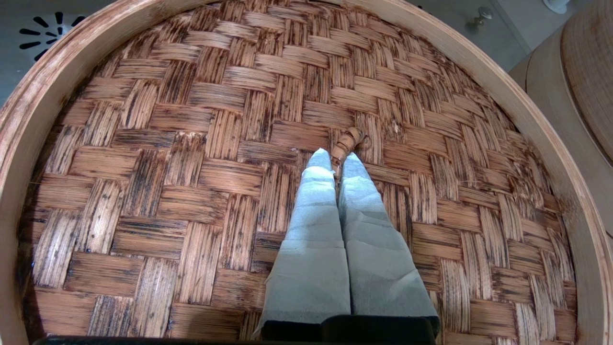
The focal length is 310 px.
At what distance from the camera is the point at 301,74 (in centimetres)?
15.7

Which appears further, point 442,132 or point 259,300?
point 442,132

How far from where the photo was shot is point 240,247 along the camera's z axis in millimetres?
116

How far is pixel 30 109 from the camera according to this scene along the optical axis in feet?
0.393

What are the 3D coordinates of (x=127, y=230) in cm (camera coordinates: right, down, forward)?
(-6.5, 2.0, 11.2)

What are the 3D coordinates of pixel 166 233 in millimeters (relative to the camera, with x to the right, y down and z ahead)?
(-51, 21, 114)

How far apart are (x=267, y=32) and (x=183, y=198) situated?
0.104 meters

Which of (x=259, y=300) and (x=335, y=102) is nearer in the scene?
(x=259, y=300)

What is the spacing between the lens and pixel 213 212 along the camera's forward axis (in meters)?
0.119

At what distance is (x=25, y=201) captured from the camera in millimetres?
110

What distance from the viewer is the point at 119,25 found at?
0.481 ft

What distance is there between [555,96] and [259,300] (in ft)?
0.836

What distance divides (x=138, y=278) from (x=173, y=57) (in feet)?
0.333

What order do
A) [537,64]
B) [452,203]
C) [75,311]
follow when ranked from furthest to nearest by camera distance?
[537,64], [452,203], [75,311]

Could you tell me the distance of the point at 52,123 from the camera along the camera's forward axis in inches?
4.93

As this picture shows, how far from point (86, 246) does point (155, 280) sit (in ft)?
0.089

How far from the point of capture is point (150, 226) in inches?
4.49

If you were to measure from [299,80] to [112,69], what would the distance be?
0.086m

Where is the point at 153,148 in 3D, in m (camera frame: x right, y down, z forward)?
(-0.062, -0.011, 0.126)

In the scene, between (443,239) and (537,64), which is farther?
(537,64)

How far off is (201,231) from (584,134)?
0.802 feet

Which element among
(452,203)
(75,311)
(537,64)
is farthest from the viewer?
(537,64)

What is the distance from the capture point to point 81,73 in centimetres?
13.7
